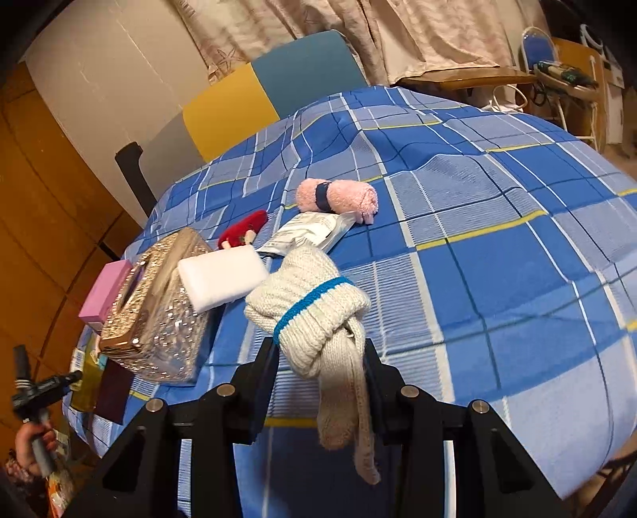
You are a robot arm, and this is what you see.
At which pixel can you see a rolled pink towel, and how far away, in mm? <339, 195>, 271 mm
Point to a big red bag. not in view
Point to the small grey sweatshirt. not in the image
